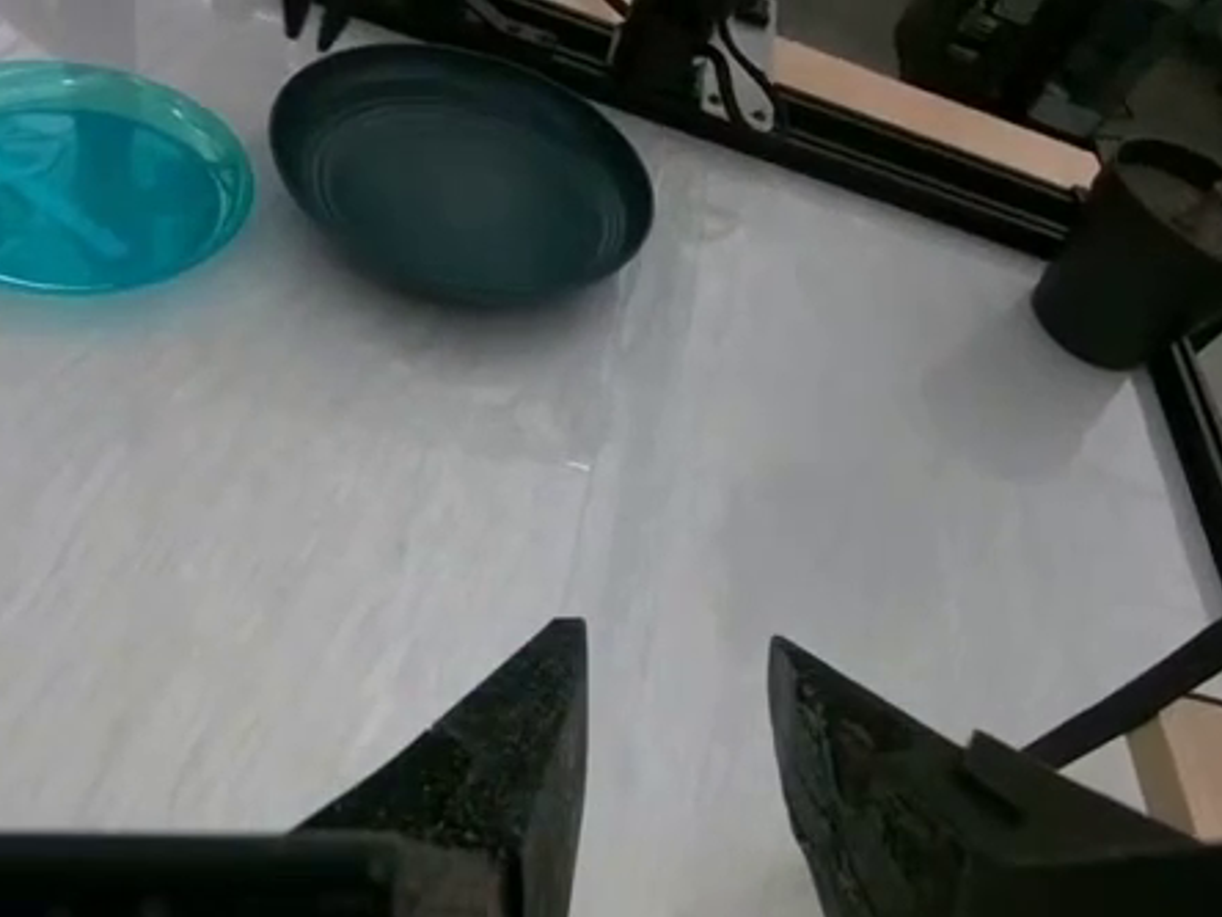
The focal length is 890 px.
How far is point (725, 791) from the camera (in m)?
0.333
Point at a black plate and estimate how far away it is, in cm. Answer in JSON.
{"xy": [461, 174], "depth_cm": 48.0}
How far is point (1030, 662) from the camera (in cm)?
40.9
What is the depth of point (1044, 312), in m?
0.564
